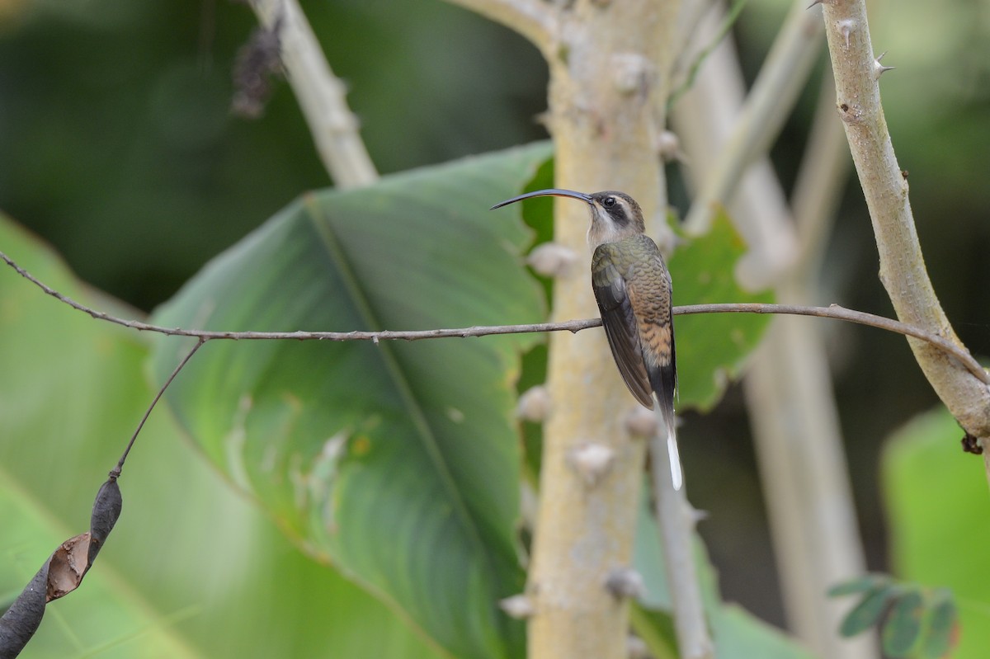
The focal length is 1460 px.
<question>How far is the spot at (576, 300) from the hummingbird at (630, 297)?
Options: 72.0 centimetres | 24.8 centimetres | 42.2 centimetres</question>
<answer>24.8 centimetres</answer>
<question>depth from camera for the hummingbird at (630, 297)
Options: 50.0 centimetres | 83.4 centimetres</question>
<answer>50.0 centimetres</answer>
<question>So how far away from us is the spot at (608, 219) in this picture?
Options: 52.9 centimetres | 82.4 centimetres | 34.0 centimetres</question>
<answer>52.9 centimetres</answer>
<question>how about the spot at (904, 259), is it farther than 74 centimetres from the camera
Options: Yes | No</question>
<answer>No</answer>
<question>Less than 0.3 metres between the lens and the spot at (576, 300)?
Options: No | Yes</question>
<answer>No</answer>
